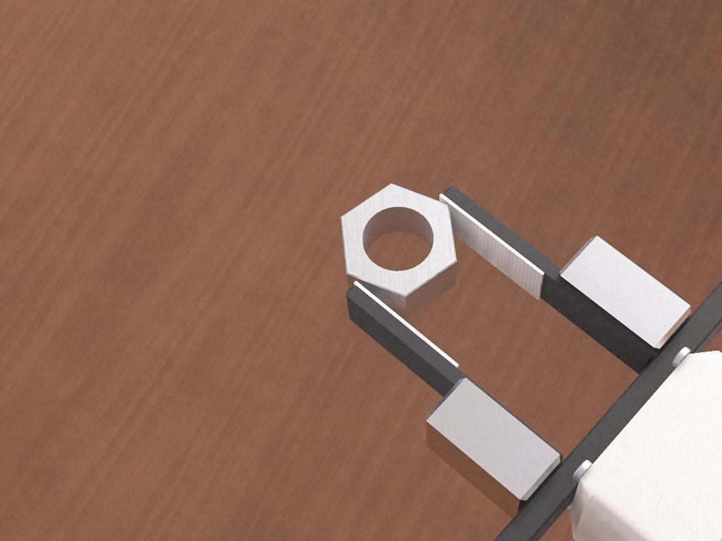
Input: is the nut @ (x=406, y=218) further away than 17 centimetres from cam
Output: Yes.
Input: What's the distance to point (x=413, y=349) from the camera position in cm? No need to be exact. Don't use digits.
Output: Thirty-two centimetres.
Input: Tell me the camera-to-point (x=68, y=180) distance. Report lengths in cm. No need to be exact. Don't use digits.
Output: One hundred eighteen centimetres.
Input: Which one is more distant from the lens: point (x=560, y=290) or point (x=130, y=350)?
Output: Point (x=130, y=350).
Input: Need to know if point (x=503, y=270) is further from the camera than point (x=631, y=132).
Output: No.
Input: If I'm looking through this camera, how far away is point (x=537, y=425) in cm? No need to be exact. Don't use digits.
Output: One hundred ten centimetres.
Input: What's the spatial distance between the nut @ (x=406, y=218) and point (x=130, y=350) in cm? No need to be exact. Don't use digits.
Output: Eighty-one centimetres.
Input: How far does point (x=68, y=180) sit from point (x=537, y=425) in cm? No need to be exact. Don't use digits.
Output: Forty-three centimetres.
